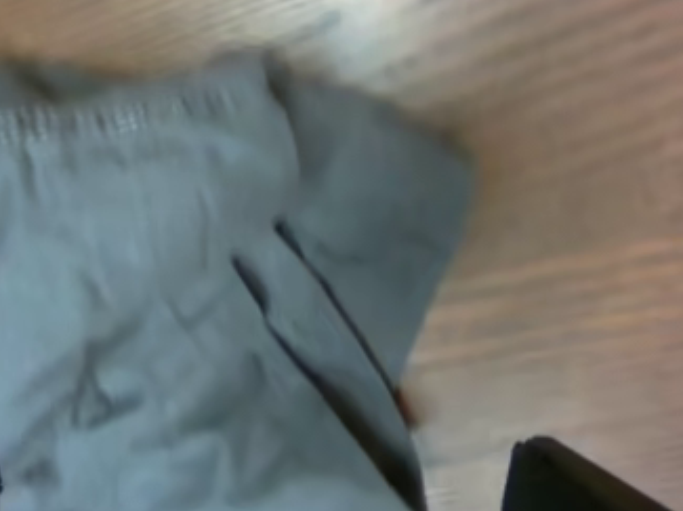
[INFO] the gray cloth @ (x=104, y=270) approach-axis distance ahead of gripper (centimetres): 16.8
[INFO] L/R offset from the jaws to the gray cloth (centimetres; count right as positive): -6.0
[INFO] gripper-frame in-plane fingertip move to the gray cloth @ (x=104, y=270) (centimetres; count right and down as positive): [-6.0, 6.0]
